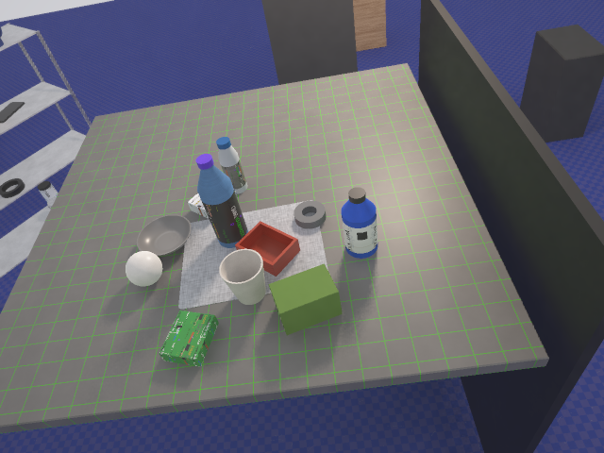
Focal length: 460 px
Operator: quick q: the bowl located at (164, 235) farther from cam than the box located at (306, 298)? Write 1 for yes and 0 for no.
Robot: 1
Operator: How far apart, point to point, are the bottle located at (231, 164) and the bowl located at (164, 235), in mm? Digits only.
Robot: 215
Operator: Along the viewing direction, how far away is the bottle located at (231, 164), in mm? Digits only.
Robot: 1014
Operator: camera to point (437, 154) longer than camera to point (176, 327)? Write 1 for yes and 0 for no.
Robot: 1
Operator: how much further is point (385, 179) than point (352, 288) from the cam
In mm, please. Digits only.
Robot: 192
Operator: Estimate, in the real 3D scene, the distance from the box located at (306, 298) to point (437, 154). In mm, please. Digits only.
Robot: 524
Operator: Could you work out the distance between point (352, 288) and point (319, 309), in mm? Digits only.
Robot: 97
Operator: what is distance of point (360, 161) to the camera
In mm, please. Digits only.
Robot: 1087
